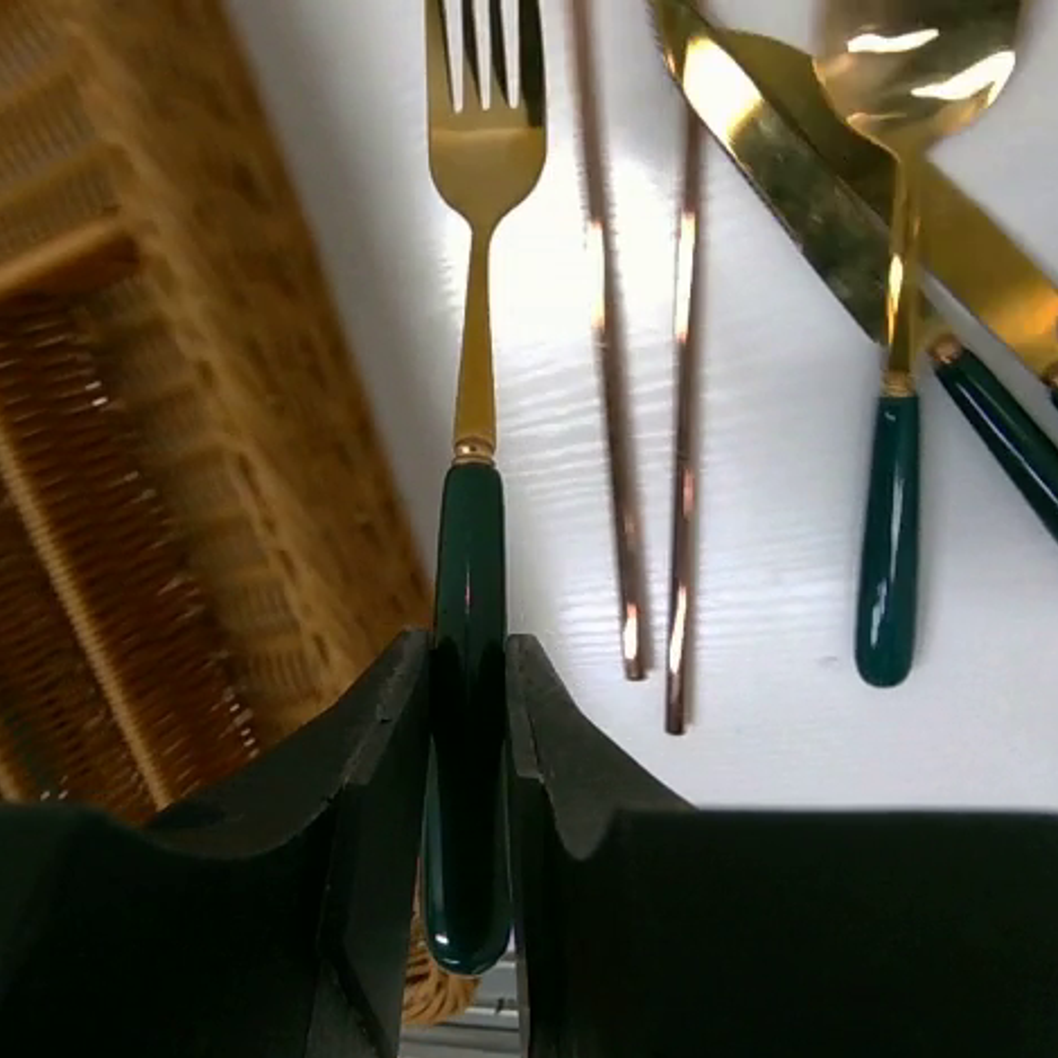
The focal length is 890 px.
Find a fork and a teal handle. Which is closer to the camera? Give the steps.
Fork: pixel (486, 136), depth ≈ 16.3 cm
Teal handle: pixel (465, 858), depth ≈ 13.1 cm
Comparison: 13.1 < 16.3
Closer to the camera: teal handle
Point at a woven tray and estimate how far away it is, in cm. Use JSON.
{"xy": [84, 535], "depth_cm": 29.2}
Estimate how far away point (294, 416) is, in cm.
24.3
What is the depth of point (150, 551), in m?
0.31
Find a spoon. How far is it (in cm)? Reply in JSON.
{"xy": [905, 68], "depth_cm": 19.3}
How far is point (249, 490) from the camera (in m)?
0.23
